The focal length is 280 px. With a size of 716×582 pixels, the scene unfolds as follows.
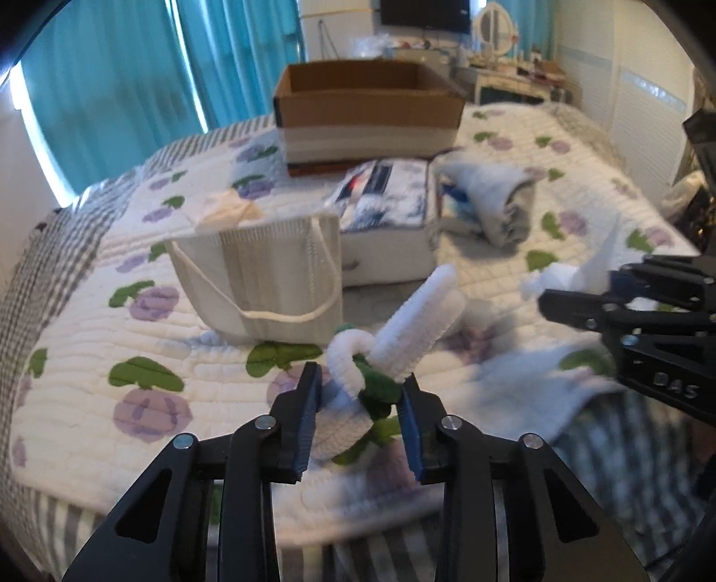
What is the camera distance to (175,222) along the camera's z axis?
26.9 centimetres

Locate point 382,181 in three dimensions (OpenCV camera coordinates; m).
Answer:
(0.018, -0.082, 0.176)

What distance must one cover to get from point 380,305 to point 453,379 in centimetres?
7.0

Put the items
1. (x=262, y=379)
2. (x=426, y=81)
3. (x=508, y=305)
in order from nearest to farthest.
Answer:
(x=262, y=379) → (x=508, y=305) → (x=426, y=81)

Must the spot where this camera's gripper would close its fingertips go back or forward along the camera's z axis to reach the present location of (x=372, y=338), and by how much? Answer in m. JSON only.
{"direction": "back", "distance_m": 0.029}

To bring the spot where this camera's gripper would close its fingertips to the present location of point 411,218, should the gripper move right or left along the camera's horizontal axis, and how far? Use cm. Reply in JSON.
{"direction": "right", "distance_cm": 3.1}

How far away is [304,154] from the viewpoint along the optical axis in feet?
0.927

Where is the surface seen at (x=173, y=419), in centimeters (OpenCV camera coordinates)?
(-10.4, 6.7, 12.2)

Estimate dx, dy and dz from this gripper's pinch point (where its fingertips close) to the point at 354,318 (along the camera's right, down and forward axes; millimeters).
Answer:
(-1, -23, 56)

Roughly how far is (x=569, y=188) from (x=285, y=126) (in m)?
0.367

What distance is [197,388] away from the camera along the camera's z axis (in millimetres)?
147

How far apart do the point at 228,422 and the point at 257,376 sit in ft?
0.120

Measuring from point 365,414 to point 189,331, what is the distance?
15.0cm

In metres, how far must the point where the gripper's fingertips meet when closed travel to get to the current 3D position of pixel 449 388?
0.067

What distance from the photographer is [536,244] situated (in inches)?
8.97

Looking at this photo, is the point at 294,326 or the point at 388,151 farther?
the point at 388,151

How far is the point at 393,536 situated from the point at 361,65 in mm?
528

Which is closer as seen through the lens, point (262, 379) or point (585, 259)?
point (262, 379)

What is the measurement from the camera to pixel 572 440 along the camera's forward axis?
0.091 meters

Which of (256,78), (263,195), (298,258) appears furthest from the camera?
(256,78)

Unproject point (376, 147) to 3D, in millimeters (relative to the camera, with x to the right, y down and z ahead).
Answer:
(24, -178, 285)

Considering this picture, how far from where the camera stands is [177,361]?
0.507 feet

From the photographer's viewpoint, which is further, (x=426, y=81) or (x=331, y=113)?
(x=426, y=81)

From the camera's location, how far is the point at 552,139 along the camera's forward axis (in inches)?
12.80

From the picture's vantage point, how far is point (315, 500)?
100 mm

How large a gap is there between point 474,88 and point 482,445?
7.239ft

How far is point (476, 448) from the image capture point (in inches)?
2.44
